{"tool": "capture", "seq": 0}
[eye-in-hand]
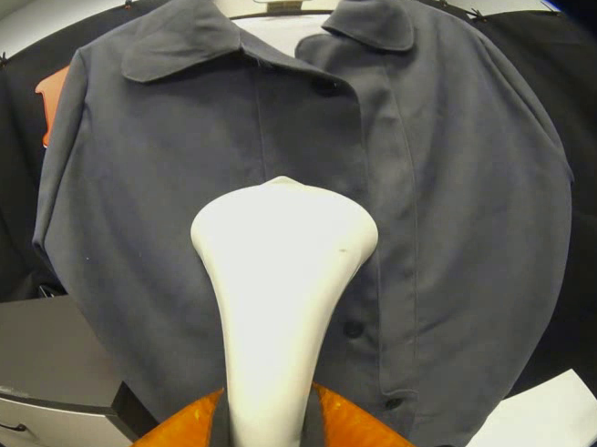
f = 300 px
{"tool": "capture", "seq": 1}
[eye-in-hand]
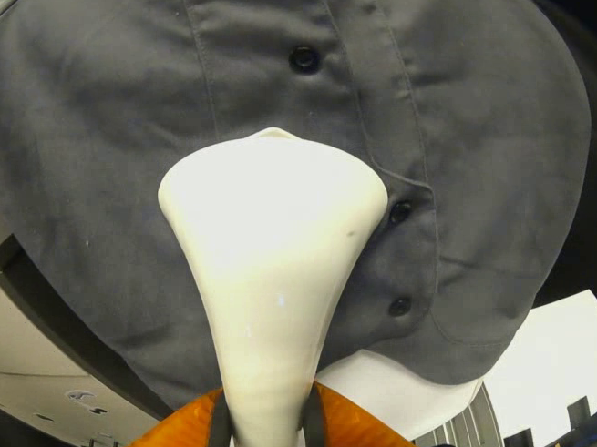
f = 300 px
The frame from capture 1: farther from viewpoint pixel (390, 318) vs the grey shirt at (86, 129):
pixel (390, 318)
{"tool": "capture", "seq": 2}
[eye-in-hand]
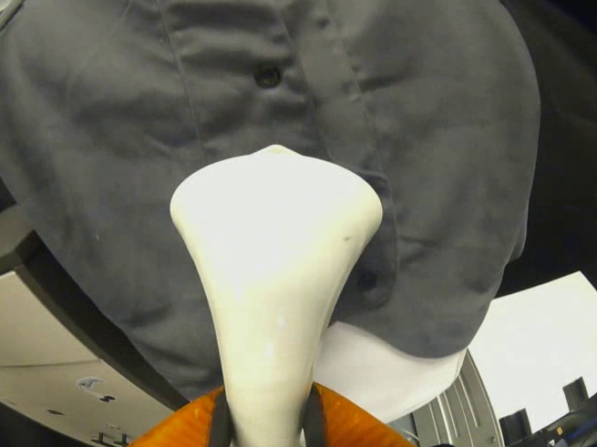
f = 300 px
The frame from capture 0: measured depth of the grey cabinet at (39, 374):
201 millimetres
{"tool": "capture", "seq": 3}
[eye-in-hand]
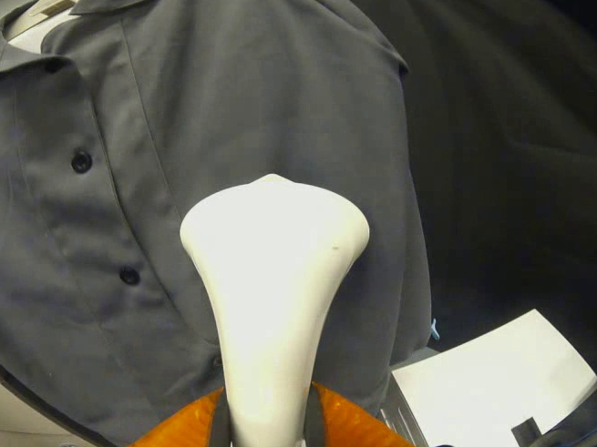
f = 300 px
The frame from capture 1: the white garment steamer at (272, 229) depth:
125 millimetres
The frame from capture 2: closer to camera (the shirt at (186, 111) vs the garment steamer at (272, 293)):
the garment steamer
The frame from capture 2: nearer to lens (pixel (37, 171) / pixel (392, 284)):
pixel (37, 171)
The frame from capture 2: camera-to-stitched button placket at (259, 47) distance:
151 millimetres
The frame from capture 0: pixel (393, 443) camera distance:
69 millimetres
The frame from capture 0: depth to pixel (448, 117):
200 millimetres
